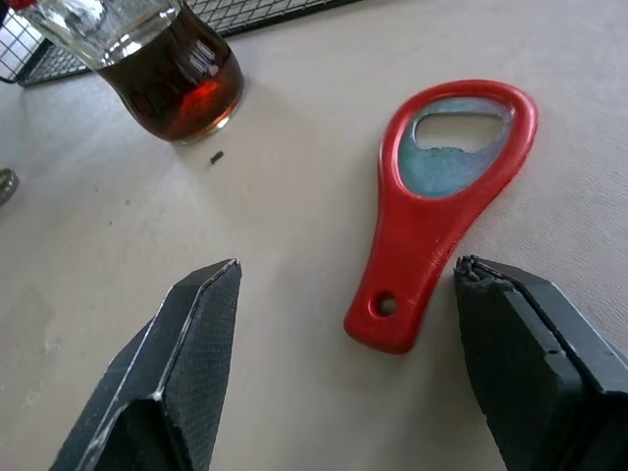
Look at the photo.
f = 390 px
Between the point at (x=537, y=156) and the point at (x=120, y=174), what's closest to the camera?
From the camera's viewpoint, the closer of the point at (x=537, y=156) and the point at (x=120, y=174) is the point at (x=537, y=156).
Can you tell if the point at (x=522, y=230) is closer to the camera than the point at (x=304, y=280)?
yes
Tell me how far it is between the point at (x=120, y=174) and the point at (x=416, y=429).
The distance of the point at (x=120, y=174) from the point at (x=416, y=429) is about 7.5in.
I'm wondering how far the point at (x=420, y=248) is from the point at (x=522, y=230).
From the point at (x=522, y=230) to the point at (x=420, y=248) it is 1.1in.
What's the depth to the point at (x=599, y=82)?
The point at (x=599, y=82) is at a depth of 4.5in.
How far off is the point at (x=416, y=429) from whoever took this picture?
From the lens, the point at (x=416, y=429) is about 3.7in away.
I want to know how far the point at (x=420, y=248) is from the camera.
The z-distance from the camera to the point at (x=420, y=248) is 4.1in.
